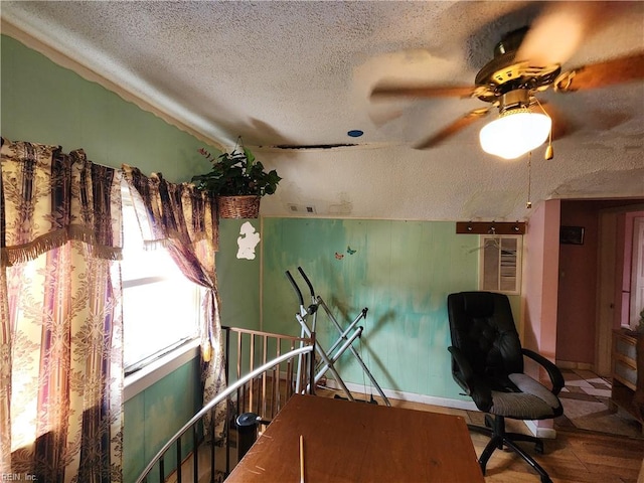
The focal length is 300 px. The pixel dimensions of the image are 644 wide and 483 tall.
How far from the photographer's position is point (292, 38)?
1.10 m

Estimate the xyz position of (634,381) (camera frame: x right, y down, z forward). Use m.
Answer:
(2.64, 1.19, 2.52)

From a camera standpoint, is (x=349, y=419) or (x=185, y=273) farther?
(x=185, y=273)

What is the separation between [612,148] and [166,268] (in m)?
3.13

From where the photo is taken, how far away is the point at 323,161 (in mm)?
2486

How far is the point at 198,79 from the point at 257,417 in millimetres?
1583

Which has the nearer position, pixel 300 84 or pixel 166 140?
pixel 300 84

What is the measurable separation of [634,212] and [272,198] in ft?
12.9

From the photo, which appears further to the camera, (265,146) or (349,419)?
(265,146)

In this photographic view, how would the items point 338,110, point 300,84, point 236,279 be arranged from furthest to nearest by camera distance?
point 236,279, point 338,110, point 300,84

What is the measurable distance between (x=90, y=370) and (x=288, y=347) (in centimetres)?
217

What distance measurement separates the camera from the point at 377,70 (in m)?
1.29

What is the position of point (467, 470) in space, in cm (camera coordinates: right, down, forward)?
(47, 74, 96)

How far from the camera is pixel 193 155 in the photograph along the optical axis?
6.83 feet

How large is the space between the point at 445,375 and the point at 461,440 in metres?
2.01

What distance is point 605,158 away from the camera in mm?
2111

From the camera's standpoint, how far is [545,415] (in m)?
1.99

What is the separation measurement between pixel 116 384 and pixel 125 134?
1265 mm

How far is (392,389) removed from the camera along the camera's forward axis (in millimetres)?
3025

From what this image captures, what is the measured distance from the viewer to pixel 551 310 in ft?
8.14

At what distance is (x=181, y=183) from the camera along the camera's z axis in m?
1.88

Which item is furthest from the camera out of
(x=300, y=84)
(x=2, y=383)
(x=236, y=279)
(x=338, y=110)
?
(x=236, y=279)

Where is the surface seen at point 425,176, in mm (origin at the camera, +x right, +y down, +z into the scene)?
(856, -539, 2471)
